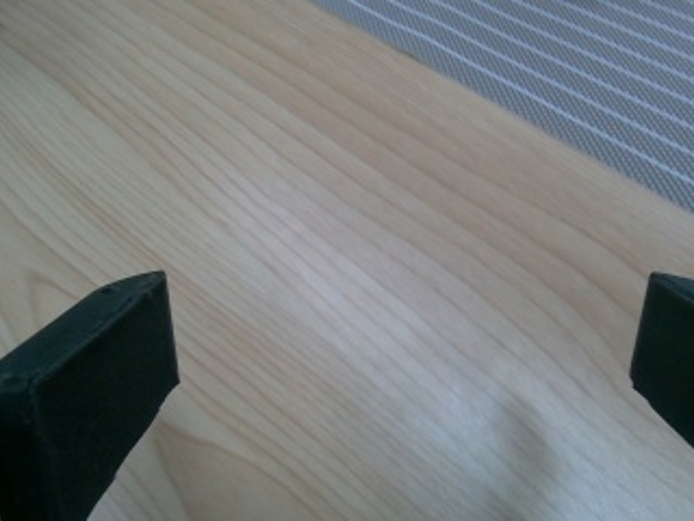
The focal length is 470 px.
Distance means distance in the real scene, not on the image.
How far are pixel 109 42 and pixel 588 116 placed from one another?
21.3cm

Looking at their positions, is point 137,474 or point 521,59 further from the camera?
point 521,59

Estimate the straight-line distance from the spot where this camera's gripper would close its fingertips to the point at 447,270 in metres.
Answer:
0.045

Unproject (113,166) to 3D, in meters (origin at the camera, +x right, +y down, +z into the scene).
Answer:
(-0.089, -0.036, 0.182)

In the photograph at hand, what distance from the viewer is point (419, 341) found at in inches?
5.54

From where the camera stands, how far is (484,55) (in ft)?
0.660

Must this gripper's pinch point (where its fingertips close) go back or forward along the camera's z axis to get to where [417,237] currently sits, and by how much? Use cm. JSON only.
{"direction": "forward", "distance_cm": 4.6}

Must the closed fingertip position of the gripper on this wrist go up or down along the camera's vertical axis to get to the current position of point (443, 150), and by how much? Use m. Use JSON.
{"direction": "up", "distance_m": 0.048}

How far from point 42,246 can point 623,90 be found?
0.750 feet

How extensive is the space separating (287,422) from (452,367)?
49 mm

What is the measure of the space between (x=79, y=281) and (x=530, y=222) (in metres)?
0.152

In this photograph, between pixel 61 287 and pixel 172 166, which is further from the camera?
pixel 172 166

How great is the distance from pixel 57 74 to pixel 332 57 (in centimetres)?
12.3

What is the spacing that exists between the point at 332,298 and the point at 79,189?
10.6cm

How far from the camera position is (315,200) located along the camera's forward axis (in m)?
0.168

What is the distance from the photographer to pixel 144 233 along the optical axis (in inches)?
6.52

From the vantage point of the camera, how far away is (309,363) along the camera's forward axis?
139 millimetres

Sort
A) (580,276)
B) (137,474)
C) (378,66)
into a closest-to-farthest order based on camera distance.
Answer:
(137,474) → (580,276) → (378,66)

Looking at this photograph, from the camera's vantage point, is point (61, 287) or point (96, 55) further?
point (96, 55)

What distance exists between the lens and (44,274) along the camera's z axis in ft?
0.524

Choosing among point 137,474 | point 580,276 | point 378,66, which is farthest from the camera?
point 378,66

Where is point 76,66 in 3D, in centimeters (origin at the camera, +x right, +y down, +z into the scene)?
(-12.1, -8.7, 21.3)

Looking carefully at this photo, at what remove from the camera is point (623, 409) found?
0.128m

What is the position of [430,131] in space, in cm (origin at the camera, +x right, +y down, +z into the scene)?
(3.2, -5.0, 18.1)

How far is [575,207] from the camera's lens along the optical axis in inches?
6.34

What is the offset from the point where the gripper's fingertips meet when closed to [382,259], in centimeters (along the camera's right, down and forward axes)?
(0.0, -0.7, 4.3)

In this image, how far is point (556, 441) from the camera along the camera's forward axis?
0.125 m
